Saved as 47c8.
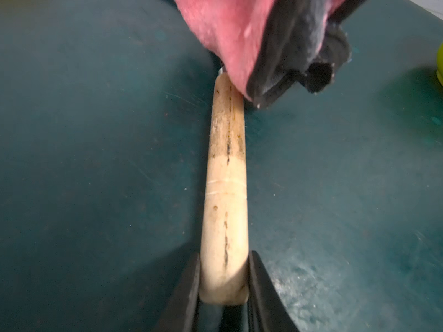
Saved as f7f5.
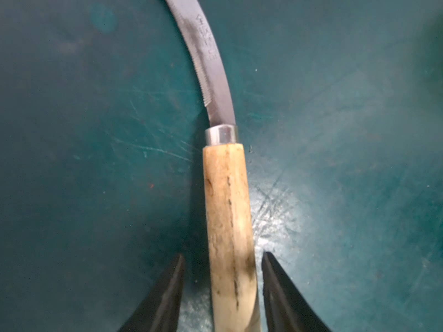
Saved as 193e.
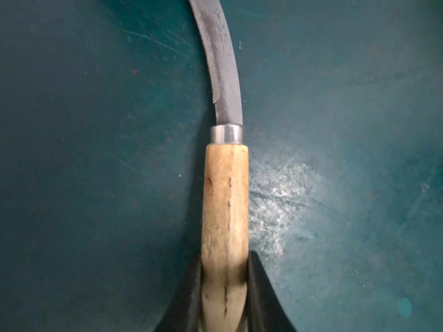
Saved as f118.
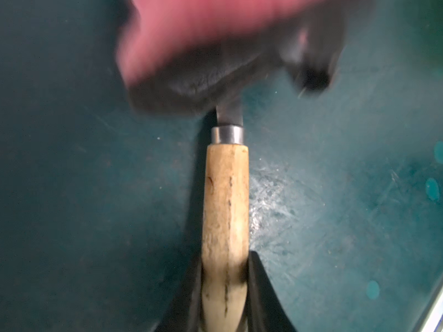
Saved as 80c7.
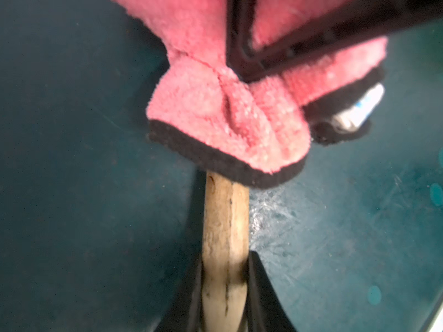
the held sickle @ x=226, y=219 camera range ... 76 millimeters
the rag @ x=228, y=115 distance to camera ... 68 millimeters
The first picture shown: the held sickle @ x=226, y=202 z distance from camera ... 88 millimeters
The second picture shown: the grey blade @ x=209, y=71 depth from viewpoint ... 92 millimeters
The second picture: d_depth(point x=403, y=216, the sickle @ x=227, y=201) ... 45 millimeters
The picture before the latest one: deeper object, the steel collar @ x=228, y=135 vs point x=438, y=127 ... Point x=438, y=127
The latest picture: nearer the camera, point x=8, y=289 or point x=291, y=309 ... Point x=8, y=289
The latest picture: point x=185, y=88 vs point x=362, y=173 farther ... Point x=362, y=173
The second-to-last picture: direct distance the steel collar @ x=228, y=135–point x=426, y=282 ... 181 millimeters
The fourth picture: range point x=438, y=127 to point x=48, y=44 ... 249 millimeters
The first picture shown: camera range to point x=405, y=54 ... 214 millimeters
